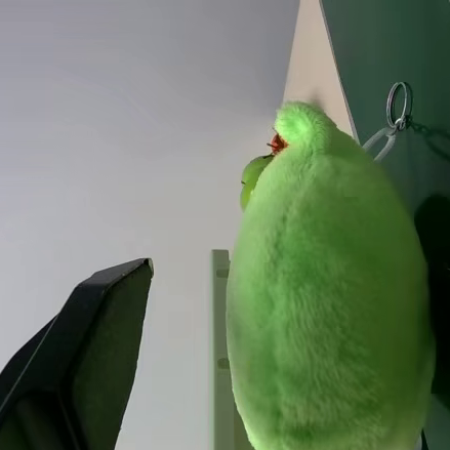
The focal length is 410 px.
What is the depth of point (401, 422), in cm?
7.8
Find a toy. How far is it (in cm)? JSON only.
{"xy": [330, 342], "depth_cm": 7.4}
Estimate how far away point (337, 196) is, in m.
0.083
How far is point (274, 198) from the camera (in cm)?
8.6
